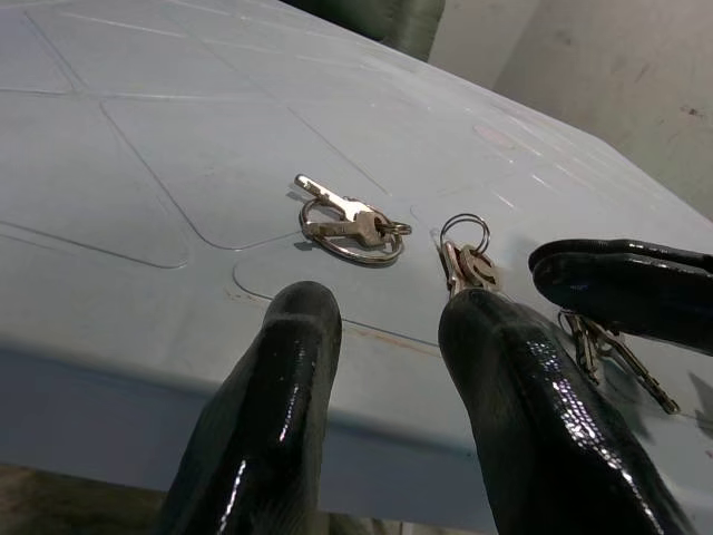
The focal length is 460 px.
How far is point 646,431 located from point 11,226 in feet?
0.680

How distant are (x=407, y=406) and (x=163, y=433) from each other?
62mm

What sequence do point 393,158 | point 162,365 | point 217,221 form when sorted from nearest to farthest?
point 162,365 → point 217,221 → point 393,158

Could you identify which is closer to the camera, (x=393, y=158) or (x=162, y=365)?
(x=162, y=365)

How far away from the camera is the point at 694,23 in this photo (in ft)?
3.208

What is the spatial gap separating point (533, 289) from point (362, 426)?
0.127 metres

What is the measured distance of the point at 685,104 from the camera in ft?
3.097

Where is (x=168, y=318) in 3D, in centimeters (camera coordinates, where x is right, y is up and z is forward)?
(-4.9, -1.3, 11.5)

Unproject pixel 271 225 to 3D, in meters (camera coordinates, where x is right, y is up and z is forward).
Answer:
(-0.034, 0.015, 0.168)

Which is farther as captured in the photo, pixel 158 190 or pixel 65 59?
pixel 65 59

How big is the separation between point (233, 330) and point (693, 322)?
0.161 meters

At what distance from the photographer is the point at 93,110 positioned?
0.183 meters

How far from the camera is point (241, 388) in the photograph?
65 millimetres

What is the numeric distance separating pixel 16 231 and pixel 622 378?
21.1cm

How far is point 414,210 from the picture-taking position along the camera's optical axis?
231mm

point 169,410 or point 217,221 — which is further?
point 217,221

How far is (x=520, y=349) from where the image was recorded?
0.072 metres

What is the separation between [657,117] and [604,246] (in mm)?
1039

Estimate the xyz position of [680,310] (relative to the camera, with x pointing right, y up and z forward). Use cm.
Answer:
(11.6, -1.6, 16.4)

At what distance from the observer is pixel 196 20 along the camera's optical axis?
38.5cm

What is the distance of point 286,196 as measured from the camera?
189mm

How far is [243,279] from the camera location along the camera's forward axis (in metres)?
0.138

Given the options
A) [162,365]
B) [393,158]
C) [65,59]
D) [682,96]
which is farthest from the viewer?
[682,96]
